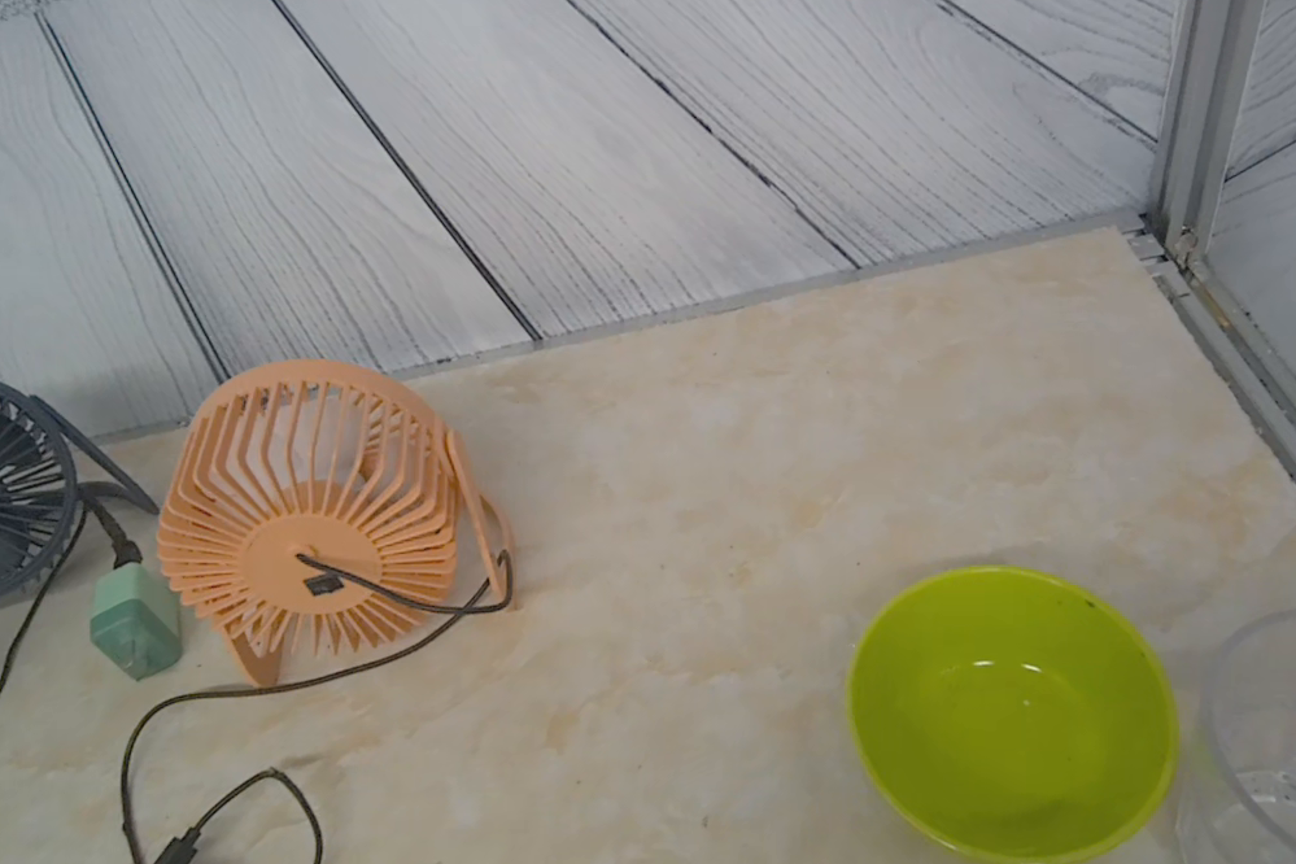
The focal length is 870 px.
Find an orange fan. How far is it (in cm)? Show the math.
Pixel: (326, 470)
Edge pixels: (269, 364), (369, 647)
Size in the image = √((369 - 269)² + (647 - 364)²) = 300 px
Real size ≈ 13.1 cm
Distance from the camera = focal length × real size / size in the image = 870 × 13.1 / 300 = 38.0 cm
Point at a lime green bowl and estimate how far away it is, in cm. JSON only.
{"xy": [1009, 692], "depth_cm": 35.4}
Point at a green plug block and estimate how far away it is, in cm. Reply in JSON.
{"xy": [136, 616], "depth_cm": 45.0}
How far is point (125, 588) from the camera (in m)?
0.458
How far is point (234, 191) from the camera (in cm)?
53.4
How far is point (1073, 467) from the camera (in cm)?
43.1
